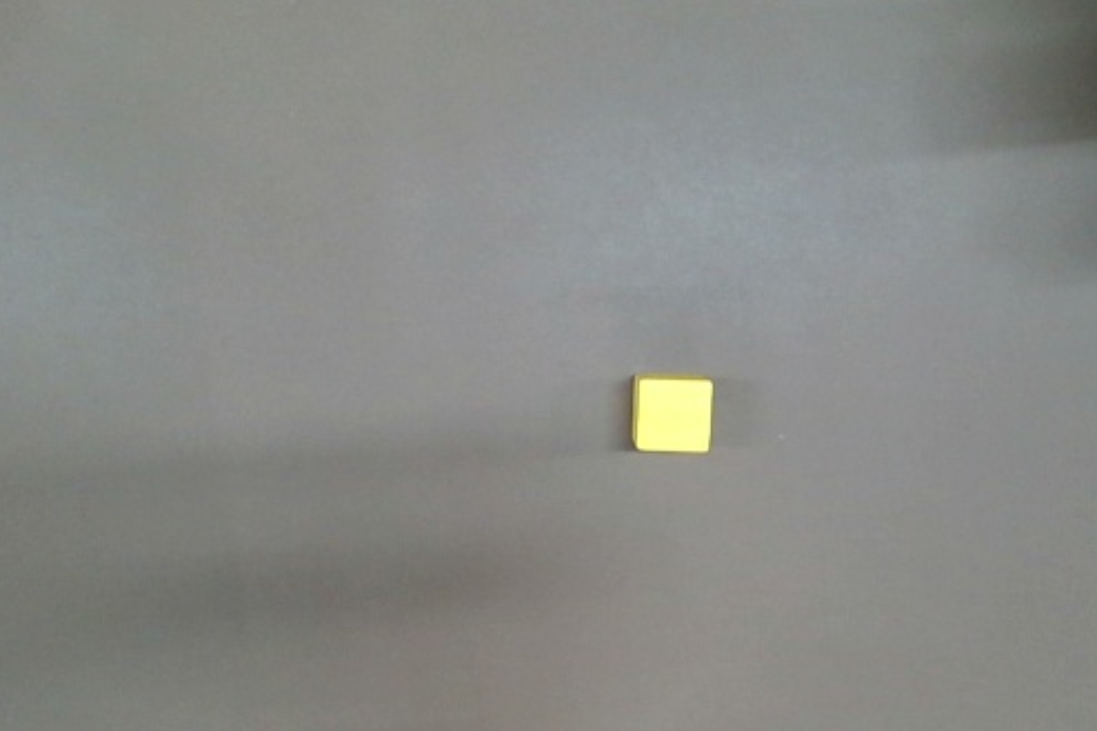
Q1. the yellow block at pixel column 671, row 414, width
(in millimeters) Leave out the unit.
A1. 53

